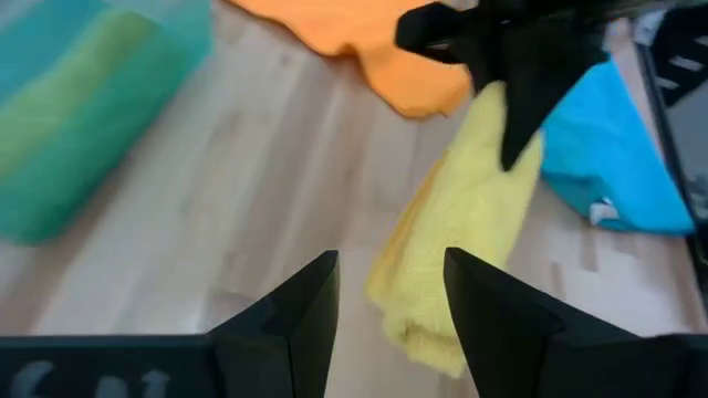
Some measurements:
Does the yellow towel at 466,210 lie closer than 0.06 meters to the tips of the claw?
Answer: No
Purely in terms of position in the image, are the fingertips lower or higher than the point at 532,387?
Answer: Higher
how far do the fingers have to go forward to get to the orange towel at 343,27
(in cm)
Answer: 33.5 centimeters
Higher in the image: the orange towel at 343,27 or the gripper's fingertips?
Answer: The orange towel at 343,27
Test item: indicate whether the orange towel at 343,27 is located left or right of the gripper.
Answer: Left
